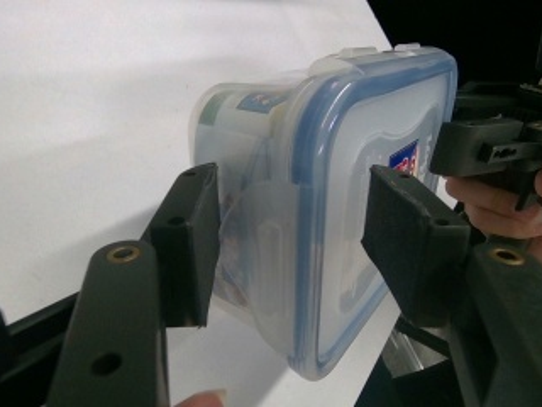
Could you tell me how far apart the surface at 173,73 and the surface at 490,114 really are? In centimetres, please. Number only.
18

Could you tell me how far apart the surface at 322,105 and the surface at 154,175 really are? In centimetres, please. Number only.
10

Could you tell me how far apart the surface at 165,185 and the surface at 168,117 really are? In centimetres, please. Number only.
4

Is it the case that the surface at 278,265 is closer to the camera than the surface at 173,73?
yes

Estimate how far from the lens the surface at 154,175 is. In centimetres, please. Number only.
16

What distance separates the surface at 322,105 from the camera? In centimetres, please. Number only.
9

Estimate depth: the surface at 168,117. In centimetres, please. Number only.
18

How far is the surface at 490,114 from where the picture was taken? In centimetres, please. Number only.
21

